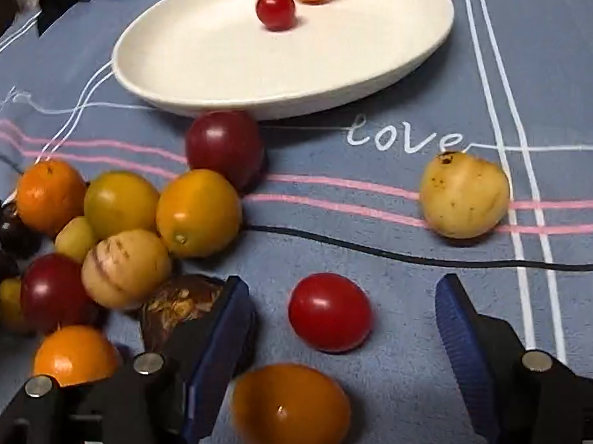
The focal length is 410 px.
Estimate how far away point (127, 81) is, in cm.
21.9
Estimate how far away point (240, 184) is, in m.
0.193
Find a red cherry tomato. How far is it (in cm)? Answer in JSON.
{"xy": [275, 10], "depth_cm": 29.4}
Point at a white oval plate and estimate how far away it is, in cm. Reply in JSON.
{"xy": [218, 60], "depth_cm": 28.3}
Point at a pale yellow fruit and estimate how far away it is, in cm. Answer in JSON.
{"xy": [464, 195], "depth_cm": 15.6}
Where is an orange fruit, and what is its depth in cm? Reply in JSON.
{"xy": [289, 414], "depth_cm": 10.2}
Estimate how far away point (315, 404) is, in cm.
10.4
